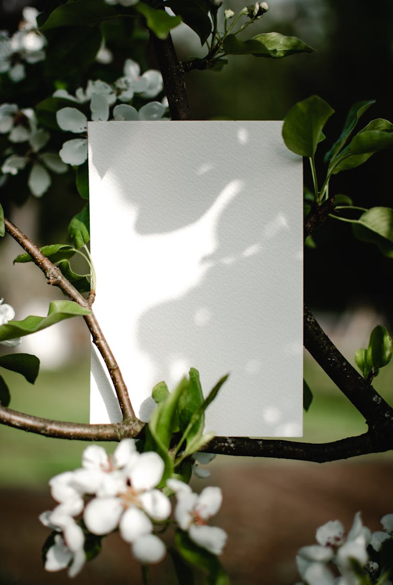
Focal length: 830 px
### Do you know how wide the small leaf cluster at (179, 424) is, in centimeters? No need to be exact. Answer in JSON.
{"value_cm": 3}

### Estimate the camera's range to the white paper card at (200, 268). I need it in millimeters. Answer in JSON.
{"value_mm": 408}

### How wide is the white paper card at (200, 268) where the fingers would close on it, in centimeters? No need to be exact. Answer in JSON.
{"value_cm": 10}

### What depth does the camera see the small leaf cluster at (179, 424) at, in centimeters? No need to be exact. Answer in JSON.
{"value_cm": 39}

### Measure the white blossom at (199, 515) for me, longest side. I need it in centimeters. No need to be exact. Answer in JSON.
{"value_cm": 4}

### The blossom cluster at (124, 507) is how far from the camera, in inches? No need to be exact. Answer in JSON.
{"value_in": 14}

